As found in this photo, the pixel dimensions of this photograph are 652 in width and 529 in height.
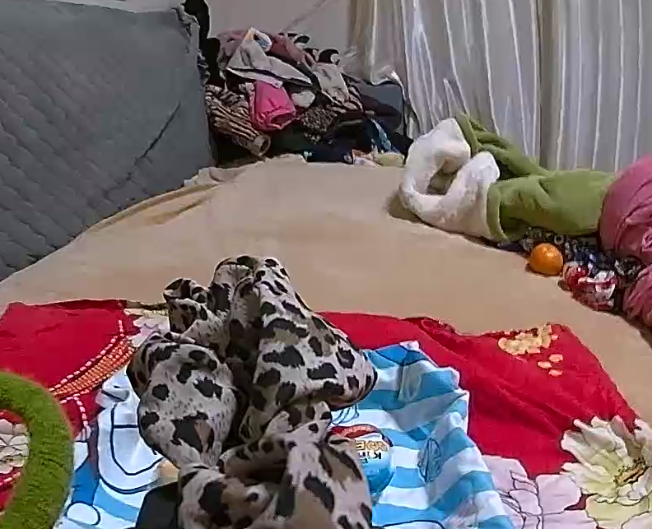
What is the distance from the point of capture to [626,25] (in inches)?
85.01

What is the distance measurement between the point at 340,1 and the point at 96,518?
8.862 feet

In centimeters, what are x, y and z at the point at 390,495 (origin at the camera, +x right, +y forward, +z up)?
(5.6, 37.6, -18.4)

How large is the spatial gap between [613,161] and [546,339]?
7.777ft

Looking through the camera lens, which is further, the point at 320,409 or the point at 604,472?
the point at 604,472

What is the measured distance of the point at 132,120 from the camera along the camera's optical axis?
1.301 m

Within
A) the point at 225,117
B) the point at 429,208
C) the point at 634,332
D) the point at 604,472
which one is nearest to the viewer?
the point at 604,472

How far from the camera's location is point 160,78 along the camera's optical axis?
1.470 meters

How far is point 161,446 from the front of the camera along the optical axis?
9.2 cm

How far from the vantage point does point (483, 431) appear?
17.60 inches

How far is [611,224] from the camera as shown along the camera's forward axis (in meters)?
0.784

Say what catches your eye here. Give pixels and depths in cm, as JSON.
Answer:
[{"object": "leopard-print scrunchie", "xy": [253, 397], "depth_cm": 10.3}]

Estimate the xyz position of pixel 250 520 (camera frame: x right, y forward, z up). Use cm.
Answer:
(-1.1, 7.4, -4.1)

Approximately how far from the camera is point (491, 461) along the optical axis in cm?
41.5

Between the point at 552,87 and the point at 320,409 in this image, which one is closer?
the point at 320,409

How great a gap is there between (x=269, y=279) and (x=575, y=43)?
278.4 centimetres

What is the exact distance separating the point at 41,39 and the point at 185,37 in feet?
2.615

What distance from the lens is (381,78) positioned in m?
2.508
